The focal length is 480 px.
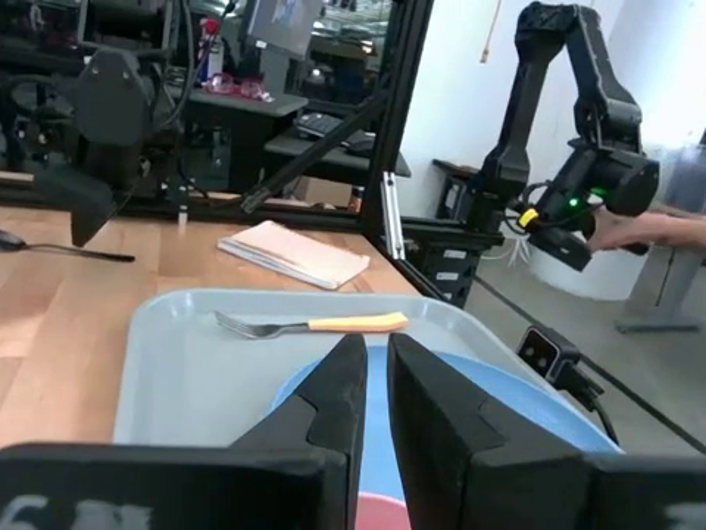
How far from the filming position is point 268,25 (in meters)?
1.141

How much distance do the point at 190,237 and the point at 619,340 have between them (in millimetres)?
2772

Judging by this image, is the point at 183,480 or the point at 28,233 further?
the point at 28,233

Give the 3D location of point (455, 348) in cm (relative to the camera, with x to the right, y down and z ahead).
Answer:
(11.0, 9.0, 52.3)

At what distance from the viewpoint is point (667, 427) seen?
2.057 metres

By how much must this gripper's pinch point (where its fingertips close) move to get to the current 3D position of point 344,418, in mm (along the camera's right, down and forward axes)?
(-6, 1, -45)

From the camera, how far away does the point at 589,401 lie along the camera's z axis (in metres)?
0.449

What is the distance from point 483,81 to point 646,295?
187.5 cm

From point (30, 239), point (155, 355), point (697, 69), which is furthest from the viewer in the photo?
point (697, 69)

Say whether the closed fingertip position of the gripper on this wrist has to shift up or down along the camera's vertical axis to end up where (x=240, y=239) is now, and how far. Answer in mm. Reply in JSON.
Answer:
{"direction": "up", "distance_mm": 58}

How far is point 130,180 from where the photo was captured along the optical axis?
459 millimetres

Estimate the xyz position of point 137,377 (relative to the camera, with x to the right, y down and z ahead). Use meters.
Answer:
(-0.159, 0.083, 0.340)

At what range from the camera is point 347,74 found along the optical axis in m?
3.543

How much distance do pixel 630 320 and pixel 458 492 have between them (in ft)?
11.686

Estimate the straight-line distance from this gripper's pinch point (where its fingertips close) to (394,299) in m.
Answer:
0.457

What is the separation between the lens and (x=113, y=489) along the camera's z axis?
3.5 cm

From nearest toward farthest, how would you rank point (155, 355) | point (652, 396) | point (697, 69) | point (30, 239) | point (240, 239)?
1. point (155, 355)
2. point (30, 239)
3. point (240, 239)
4. point (652, 396)
5. point (697, 69)

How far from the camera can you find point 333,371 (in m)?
0.081

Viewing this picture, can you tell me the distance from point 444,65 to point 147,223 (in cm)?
281.0

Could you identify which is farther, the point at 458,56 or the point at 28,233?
the point at 458,56

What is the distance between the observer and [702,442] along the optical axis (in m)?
1.977

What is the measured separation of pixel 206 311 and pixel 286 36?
0.993m

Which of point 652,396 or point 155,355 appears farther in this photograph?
point 652,396

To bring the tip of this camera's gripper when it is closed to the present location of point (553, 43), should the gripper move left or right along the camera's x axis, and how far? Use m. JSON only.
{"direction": "right", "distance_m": 0.305}

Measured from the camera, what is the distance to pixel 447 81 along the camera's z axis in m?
3.120

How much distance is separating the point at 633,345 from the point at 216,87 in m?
2.637

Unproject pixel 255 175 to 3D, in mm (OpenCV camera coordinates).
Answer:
(-257, -232, 1234)
